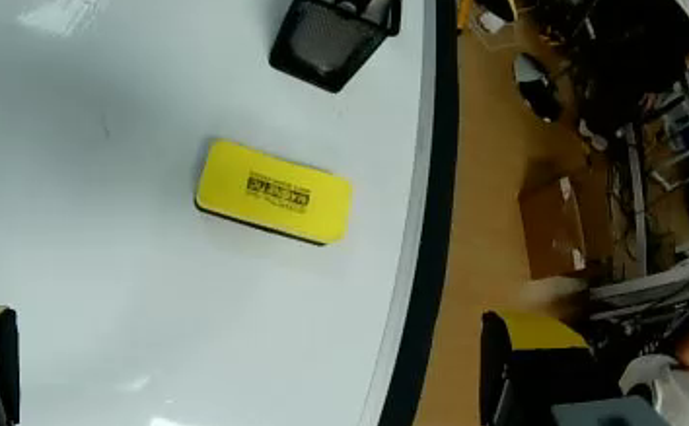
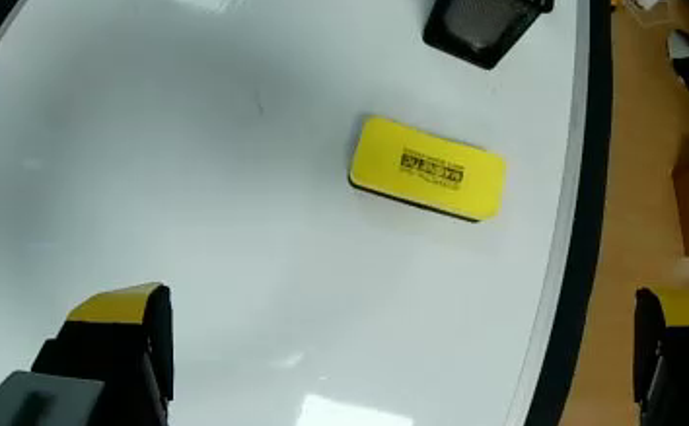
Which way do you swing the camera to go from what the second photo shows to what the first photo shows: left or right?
right
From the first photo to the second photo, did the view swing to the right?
no
